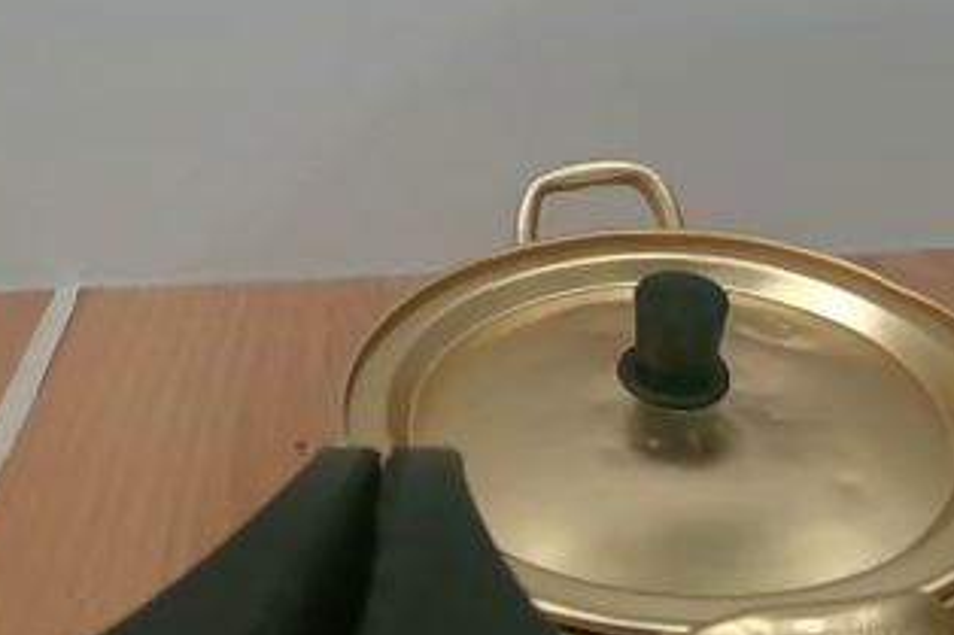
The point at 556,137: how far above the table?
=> 5.9 cm
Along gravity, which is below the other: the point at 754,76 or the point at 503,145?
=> the point at 503,145
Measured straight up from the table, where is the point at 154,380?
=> 0.0 cm
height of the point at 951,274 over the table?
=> 0.0 cm
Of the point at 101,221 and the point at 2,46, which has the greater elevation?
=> the point at 2,46
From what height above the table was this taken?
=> 24.1 cm
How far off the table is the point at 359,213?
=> 2.9 cm
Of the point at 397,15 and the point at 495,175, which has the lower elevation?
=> the point at 495,175
